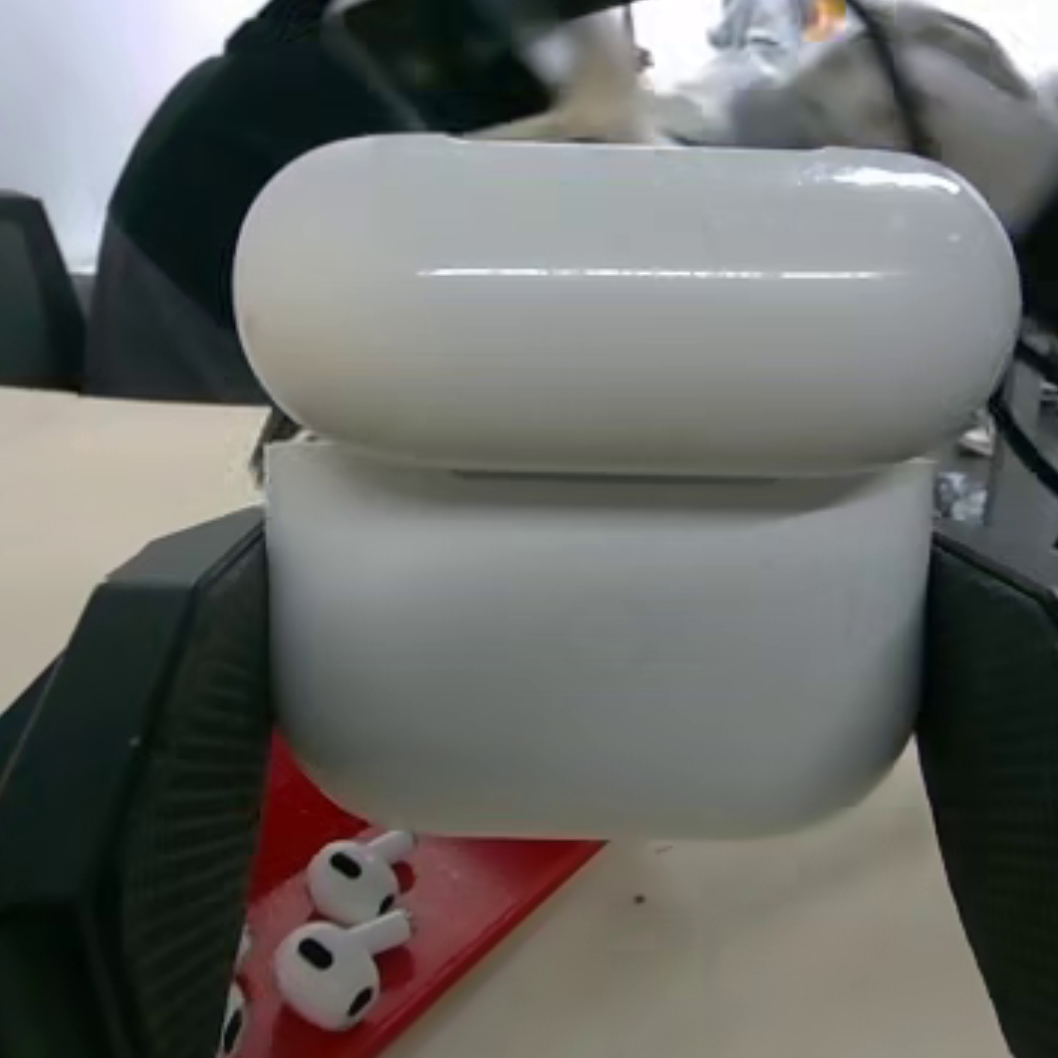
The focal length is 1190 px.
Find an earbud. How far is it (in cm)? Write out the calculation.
Position in the image: (321, 963)
Opposite edges: (292, 933), (377, 978)
Apparent size = sqrt((377 - 292)**2 + (978 - 933)**2) = 96 px
Real size ~ 1.8 cm
Distance = focal length * real size / apparent size = 1190 * 1.8 / 96 = 22.3 cm
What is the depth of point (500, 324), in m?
0.08
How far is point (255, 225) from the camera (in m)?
0.08
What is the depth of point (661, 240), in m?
0.08
